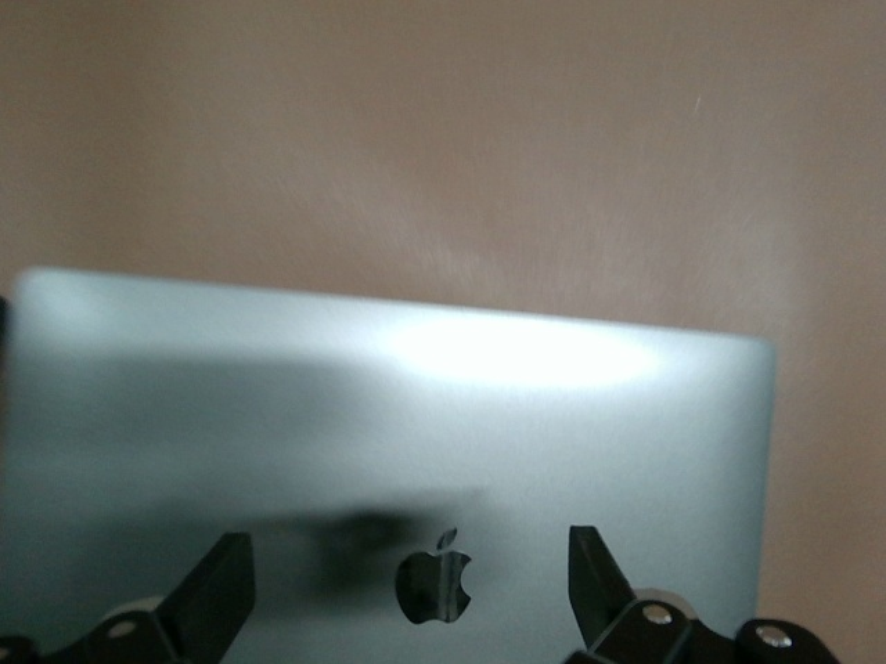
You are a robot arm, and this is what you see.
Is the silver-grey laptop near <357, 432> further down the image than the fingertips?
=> No.
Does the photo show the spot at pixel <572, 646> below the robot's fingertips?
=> Yes.
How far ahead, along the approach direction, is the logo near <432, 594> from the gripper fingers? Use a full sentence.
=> The remaining forward travel before the fingers are even with the logo near <432, 594> is 4.2 centimetres.
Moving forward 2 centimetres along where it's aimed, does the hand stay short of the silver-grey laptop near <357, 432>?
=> Yes.
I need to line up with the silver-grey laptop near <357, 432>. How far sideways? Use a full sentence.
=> The left-right offset of the silver-grey laptop near <357, 432> with respect to the end effector is 2.4 centimetres left.
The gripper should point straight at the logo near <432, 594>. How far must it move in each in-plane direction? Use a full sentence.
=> For the TCP to aim directly at the logo near <432, 594>, the required in-plane correction is 0.4 centimetres right and 4.2 centimetres down.
